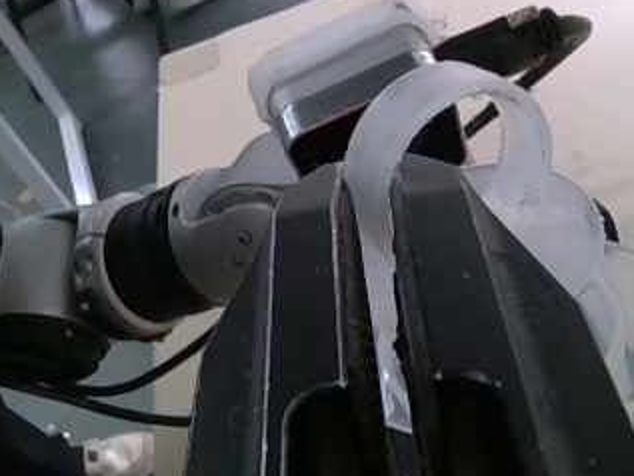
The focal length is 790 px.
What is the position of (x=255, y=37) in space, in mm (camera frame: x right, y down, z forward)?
(-55, -180, 691)

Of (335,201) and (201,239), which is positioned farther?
(201,239)

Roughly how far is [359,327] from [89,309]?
0.29 m

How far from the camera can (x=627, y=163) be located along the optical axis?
452 millimetres

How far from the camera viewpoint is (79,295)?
1.122 ft

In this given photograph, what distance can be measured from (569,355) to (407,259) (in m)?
0.02

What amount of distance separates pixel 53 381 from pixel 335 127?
0.21 meters

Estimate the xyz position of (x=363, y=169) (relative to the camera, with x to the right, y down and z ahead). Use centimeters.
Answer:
(0.6, -0.9, 10.2)

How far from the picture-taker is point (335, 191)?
3.48 inches

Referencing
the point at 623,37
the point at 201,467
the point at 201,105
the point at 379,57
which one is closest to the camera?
the point at 201,467

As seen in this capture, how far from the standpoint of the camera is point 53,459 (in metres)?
1.20

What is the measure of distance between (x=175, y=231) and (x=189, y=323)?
0.14 meters

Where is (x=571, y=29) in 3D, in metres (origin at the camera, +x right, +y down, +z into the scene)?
(0.079, -0.064, 0.238)

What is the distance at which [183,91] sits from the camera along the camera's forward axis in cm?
66.5

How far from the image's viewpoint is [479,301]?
0.07 meters

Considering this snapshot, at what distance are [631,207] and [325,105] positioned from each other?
0.28 meters

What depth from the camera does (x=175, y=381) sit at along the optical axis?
1.373 ft

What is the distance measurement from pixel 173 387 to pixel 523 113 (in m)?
0.33

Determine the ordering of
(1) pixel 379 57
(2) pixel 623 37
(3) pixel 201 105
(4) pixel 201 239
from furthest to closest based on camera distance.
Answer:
1. (3) pixel 201 105
2. (2) pixel 623 37
3. (4) pixel 201 239
4. (1) pixel 379 57

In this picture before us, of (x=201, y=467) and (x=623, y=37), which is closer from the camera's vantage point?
(x=201, y=467)

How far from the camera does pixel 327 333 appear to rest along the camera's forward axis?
0.07 meters

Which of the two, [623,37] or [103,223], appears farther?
[623,37]

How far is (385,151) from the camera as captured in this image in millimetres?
103
